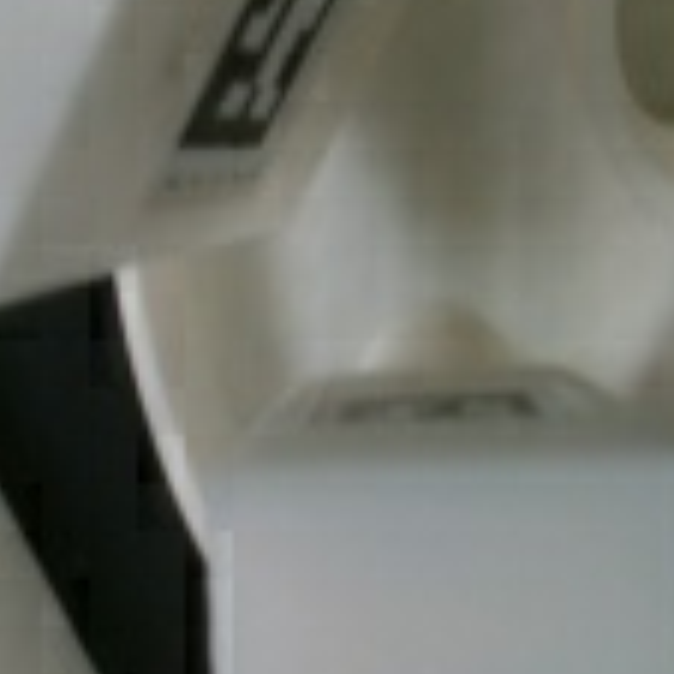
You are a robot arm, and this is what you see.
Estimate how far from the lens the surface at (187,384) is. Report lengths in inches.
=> 5.8
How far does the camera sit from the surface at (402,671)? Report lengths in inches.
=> 2.9
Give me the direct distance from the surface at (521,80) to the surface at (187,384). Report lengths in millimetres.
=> 60
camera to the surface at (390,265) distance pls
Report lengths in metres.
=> 0.158
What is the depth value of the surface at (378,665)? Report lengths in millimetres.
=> 74
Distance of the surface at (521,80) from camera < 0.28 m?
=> Yes.
